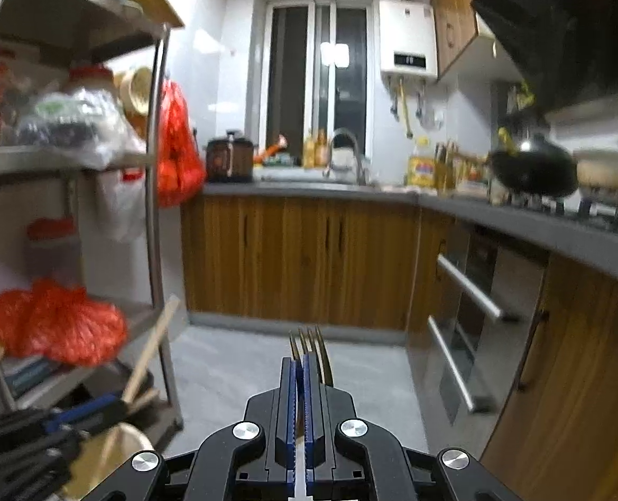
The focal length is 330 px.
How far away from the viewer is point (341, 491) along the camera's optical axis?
2.36 inches

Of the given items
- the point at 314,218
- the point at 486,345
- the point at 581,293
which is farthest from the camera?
the point at 314,218

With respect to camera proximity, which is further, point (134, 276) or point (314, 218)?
point (314, 218)

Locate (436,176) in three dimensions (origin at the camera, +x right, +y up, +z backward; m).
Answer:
(0.711, 0.429, -1.694)

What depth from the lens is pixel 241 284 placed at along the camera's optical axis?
1.646 metres

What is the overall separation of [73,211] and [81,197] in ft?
0.249

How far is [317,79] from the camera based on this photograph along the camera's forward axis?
2041 mm

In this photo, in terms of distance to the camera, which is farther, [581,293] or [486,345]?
[486,345]

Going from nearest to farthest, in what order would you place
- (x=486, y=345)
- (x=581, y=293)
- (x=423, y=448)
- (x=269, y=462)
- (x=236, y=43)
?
(x=269, y=462) < (x=581, y=293) < (x=486, y=345) < (x=423, y=448) < (x=236, y=43)

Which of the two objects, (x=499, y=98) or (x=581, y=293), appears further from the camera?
(x=499, y=98)

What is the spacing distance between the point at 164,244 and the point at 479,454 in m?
1.521

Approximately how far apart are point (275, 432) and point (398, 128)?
2.086 meters

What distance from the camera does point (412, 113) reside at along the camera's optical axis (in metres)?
1.853

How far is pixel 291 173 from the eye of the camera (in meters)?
2.030

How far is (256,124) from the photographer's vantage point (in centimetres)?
210.9

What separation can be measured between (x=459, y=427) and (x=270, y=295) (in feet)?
3.773

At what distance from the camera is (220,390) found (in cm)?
118.9

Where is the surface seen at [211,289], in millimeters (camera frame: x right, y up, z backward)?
(-520, -203, -1679)

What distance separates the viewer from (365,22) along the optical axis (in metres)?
1.907

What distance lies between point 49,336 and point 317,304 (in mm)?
1276

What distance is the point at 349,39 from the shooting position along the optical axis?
195.1 cm

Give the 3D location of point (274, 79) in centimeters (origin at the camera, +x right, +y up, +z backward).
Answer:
(-23.7, 121.8, -207.7)

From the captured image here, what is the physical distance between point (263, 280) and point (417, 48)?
1653 millimetres
